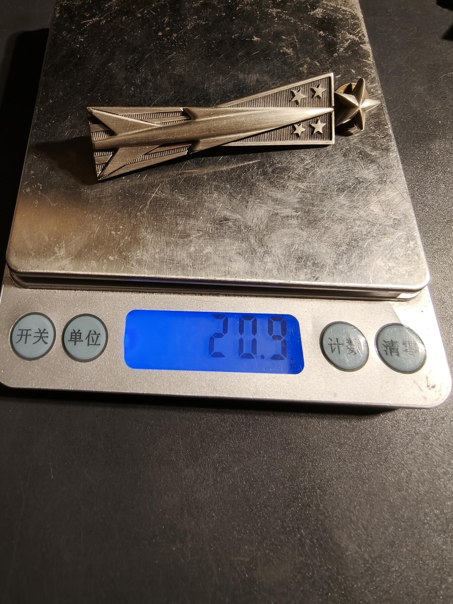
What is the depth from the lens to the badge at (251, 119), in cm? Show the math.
Edges: (91, 143), (379, 103)
True span across the view: about 7.7 cm
Apparent span = sqrt((379 - 91)^2 + (143 - 103)^2) = 291 px
Focal length: about 400 px
Distance from the camera = focal length * true span / apparent span = 400 * 7.7 / 291 = 10.6 cm
